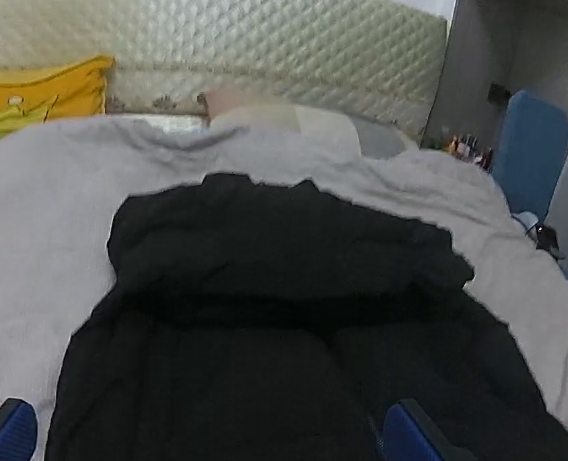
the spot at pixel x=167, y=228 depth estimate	43.8 centimetres.
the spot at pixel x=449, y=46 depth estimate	139.4 centimetres.
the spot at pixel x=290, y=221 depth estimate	45.6 centimetres.
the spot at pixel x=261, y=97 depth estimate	115.7 centimetres.
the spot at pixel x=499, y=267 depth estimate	77.5 centimetres.
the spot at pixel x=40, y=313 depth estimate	40.3 centimetres.
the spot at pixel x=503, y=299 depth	66.8 centimetres.
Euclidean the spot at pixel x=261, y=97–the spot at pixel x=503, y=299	83.2 centimetres.
